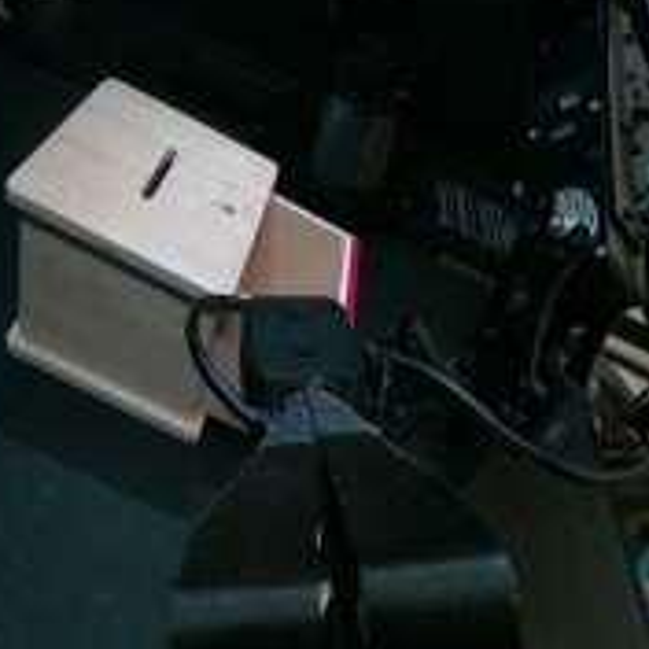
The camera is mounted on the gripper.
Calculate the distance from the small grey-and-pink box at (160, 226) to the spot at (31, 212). Just about 3.1 inches.
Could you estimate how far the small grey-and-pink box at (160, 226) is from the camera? It's about 14.9 inches away.
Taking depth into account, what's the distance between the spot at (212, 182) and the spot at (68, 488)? Straight line: 7.5 inches.
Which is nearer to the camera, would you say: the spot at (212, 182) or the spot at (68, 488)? The spot at (68, 488) is closest.
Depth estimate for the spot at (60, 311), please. The depth is 15.6 inches.
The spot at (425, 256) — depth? Maybe 28.9 inches.
